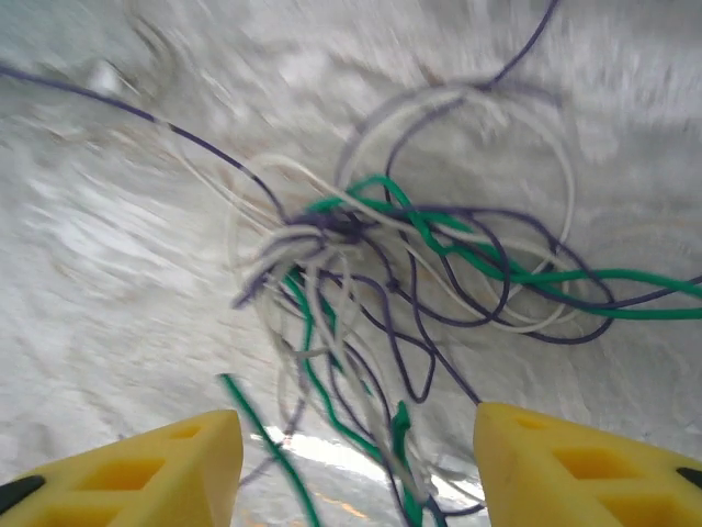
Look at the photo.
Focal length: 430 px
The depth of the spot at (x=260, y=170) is 7.8 inches.
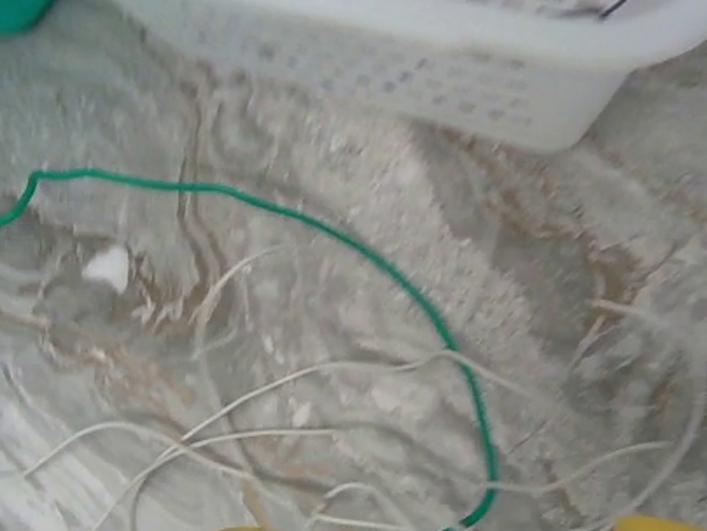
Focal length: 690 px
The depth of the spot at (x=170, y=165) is 12.0 inches.
